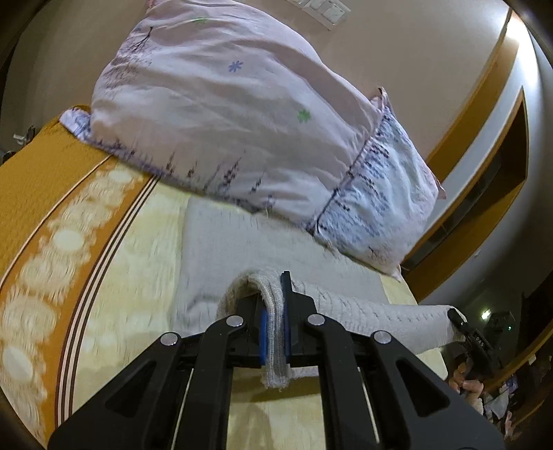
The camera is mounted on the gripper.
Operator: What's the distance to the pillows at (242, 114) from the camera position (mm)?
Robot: About 281mm.
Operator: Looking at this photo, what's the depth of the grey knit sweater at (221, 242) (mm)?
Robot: About 298mm.
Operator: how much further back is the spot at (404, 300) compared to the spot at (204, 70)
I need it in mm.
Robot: About 373mm.
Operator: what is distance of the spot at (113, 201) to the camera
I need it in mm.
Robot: About 229mm.
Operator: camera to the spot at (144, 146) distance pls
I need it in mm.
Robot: About 275mm.
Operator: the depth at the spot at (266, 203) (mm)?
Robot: About 402mm.
